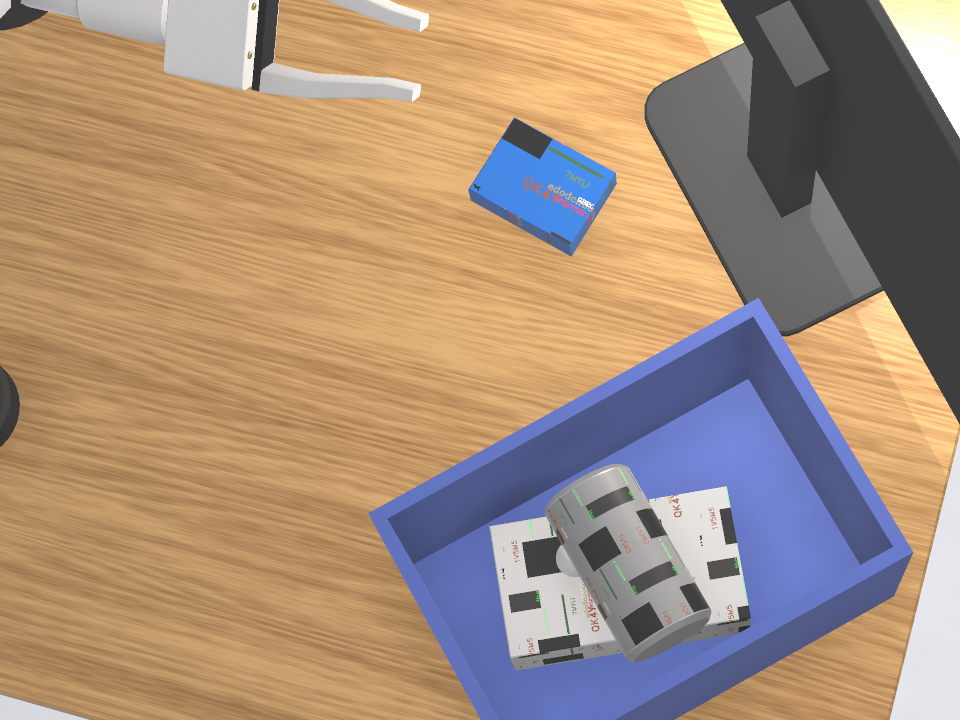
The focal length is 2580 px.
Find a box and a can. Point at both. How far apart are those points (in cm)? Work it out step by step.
Box: pixel (542, 186), depth ≈ 192.0 cm
Can: pixel (627, 562), depth ≈ 171.9 cm
Difference across the image ≈ 26.9 cm
Depth difference = 192.0 - 171.9 = 20.1 cm
Total distance = sqrt(difference across the image^2 + depth difference^2) = sqrt(26.9^2 + 20.1^2) = 33.6 cm
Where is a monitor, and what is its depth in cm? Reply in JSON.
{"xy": [822, 170], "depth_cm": 183.3}
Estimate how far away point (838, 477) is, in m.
1.747
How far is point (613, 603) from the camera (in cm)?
172.2
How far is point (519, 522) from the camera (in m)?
1.817
